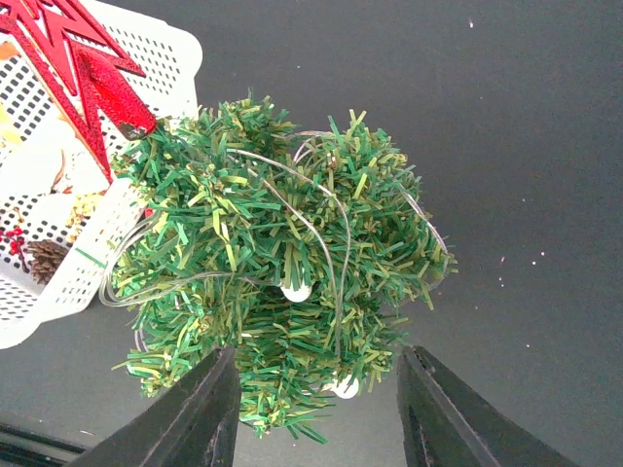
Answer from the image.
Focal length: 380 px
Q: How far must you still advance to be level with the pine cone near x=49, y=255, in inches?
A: 11.1 inches.
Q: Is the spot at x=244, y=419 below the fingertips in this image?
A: Yes.
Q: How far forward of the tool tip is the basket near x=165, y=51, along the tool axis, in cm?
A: 38.9 centimeters.
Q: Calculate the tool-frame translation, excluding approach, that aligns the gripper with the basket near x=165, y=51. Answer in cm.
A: Left 16.6 centimeters, up 7.2 centimeters.
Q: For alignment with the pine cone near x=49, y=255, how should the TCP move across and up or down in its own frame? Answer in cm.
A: Left 28.8 centimeters, down 12.7 centimeters.
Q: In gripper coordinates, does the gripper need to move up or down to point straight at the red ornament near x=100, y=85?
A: Up.
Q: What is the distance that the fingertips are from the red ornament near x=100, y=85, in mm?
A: 98 millimeters.
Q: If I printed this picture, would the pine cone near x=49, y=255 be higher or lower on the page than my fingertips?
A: Higher.
